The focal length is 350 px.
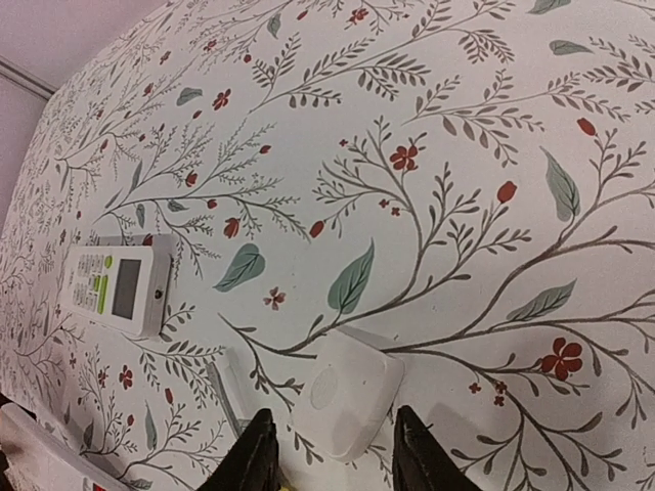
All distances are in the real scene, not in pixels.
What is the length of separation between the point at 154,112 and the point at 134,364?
205 mm

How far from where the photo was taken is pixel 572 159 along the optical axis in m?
0.12

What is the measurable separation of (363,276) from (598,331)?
97 mm

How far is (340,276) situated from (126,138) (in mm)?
252

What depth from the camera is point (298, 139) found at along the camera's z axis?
7.04 inches

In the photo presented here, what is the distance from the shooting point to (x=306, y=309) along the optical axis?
0.15 meters

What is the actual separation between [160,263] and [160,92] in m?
0.17

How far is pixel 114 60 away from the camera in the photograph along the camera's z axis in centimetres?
37.0

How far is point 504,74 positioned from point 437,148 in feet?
0.17

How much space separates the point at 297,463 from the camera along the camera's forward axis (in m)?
0.13

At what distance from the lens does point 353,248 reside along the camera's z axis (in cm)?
14.9

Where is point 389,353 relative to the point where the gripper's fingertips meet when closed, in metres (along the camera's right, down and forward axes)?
(0.022, -0.009, 0.038)

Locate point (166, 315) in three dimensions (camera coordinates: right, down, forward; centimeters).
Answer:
(-9.7, 4.3, 18.9)

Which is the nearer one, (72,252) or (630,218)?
(630,218)

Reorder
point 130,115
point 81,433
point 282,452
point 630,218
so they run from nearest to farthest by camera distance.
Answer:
1. point 630,218
2. point 282,452
3. point 81,433
4. point 130,115

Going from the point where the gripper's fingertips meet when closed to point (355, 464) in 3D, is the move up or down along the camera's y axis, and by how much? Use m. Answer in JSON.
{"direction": "down", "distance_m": 0.038}

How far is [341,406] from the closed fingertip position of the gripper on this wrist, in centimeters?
3.7

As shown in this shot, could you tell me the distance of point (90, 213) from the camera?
0.27 metres

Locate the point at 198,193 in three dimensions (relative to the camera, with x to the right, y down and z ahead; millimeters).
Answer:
(-80, -31, 203)

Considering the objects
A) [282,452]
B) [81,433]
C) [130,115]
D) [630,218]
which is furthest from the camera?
[130,115]

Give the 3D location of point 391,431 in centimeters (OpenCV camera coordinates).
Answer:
(2.4, 7.3, 12.2)

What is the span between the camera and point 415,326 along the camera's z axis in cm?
13.0

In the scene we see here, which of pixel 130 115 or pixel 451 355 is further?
pixel 130 115

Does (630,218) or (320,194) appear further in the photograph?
(320,194)

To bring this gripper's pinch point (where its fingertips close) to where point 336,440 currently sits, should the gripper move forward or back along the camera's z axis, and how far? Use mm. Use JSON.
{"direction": "forward", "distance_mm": 34}

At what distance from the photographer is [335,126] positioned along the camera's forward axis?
0.17m

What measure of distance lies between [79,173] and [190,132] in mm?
197
